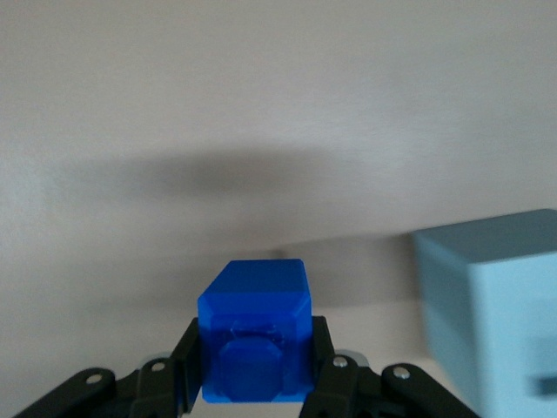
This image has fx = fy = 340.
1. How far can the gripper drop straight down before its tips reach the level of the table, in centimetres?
8.4
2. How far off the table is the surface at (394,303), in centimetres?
0.0
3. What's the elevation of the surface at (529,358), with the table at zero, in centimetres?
7.6
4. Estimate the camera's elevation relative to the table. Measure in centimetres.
23.2
